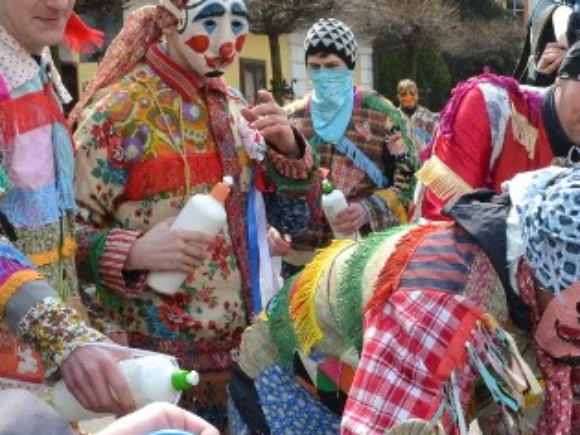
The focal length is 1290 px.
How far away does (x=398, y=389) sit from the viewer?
2188 millimetres

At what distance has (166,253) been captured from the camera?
10.7ft

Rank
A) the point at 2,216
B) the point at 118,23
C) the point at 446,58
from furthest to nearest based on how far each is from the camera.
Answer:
the point at 446,58
the point at 118,23
the point at 2,216

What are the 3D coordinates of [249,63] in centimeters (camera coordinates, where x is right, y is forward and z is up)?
(-60, 2031, 235)

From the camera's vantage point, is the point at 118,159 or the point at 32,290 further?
the point at 118,159

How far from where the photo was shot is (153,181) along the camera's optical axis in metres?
3.43

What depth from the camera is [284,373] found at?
273 cm

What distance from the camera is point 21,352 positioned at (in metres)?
2.71

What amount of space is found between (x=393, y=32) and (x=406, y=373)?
24.6 metres

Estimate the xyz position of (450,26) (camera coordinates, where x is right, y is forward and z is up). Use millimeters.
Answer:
(3561, 28783, 4215)

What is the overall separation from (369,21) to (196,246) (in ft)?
70.0

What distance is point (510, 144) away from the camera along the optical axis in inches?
139

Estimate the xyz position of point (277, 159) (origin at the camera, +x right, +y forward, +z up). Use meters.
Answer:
(-0.03, 3.74, 0.16)

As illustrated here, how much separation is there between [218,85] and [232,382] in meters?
1.02

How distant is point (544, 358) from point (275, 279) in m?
1.37

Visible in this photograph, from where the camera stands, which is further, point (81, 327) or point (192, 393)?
point (192, 393)

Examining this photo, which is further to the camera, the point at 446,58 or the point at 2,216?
the point at 446,58

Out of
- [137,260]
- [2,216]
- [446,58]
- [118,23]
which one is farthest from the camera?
[446,58]

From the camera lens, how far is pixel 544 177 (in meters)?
2.32

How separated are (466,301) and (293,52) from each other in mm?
19777

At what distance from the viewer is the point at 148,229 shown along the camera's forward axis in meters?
3.43

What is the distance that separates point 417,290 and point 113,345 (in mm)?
612

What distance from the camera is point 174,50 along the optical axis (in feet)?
11.8
